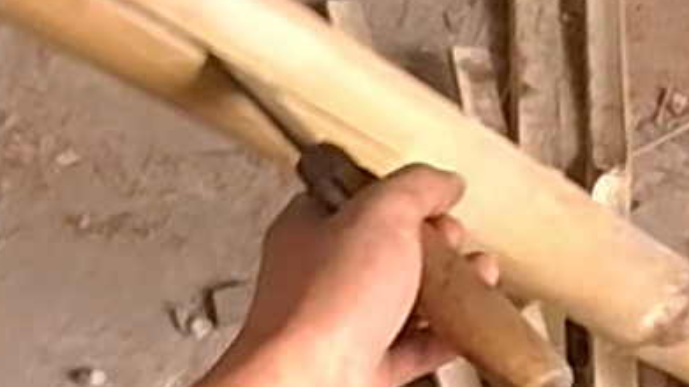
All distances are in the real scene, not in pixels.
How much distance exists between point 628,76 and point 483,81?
127 millimetres

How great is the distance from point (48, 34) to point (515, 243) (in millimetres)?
268

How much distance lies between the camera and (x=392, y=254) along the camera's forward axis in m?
0.408

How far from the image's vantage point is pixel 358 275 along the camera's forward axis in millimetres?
398

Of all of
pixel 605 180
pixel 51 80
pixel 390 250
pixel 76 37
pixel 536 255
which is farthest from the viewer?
pixel 51 80

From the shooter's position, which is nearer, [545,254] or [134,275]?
[545,254]

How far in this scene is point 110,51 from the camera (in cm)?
53.2

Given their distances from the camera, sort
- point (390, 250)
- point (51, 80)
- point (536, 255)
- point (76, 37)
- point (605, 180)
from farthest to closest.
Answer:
point (51, 80)
point (605, 180)
point (536, 255)
point (76, 37)
point (390, 250)

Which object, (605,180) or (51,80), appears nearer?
(605,180)

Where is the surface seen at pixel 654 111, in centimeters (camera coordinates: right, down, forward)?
(25.5, -6.7, 98.4)

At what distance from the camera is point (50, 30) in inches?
20.48

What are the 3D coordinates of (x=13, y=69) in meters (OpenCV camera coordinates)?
(-0.275, -0.105, 1.058)

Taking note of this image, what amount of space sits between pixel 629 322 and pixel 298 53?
280 millimetres

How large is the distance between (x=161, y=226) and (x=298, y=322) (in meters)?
0.609

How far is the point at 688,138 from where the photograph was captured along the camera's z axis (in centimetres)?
97.5

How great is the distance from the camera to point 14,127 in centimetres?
103.8

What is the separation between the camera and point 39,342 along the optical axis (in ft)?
3.084

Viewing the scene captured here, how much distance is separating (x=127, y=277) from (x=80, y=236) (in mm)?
53

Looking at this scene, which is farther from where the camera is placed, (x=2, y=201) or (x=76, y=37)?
(x=2, y=201)

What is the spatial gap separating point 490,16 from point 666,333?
0.402 metres

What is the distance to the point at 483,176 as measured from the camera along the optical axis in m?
0.633

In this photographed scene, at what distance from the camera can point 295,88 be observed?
561 millimetres

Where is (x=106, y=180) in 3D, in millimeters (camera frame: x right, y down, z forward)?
(-189, -11, 1010)
